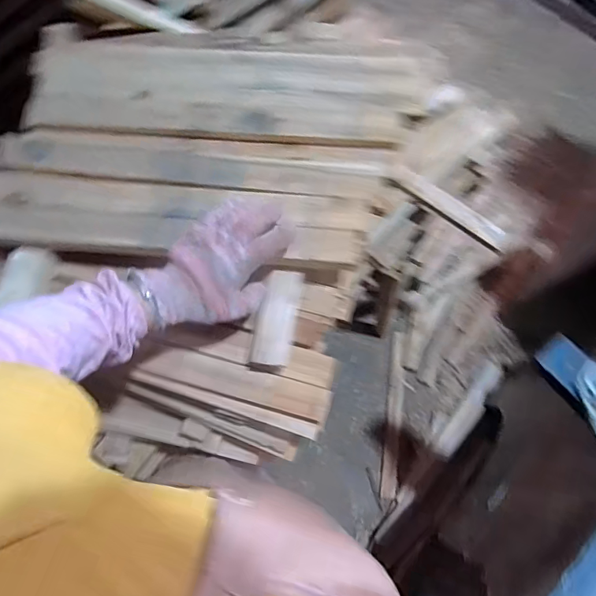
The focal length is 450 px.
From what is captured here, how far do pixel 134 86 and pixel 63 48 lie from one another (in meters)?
0.118

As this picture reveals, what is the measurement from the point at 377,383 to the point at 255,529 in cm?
118.2

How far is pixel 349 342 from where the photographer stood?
139.1 centimetres

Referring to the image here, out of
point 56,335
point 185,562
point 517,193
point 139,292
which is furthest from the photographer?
point 517,193

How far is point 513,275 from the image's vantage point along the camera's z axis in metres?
1.388

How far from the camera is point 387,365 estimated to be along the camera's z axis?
1.390m

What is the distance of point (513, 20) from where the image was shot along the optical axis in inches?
76.72

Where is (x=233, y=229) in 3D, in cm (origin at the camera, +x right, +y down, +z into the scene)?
(-7.1, -7.5, 49.2)

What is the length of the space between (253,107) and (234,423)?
429 millimetres

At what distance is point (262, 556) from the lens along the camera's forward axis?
0.731ft

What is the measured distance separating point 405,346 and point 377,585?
3.881 feet

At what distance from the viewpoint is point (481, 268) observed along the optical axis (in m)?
1.418

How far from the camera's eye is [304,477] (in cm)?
116.5

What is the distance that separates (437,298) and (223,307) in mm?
1063

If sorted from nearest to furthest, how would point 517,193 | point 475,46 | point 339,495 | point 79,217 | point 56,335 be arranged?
point 56,335, point 79,217, point 339,495, point 517,193, point 475,46

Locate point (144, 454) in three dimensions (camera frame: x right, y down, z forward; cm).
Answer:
(-27.0, 27.5, 79.5)

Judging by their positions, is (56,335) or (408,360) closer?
(56,335)

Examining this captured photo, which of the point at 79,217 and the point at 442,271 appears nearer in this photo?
the point at 79,217

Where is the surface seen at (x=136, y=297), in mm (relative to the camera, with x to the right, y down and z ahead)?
(-160, 0, 448)

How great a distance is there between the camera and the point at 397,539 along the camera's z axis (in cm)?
121.5

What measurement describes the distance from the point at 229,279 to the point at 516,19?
213.4 cm

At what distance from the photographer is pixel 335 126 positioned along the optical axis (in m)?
0.595

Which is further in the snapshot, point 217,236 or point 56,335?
point 217,236
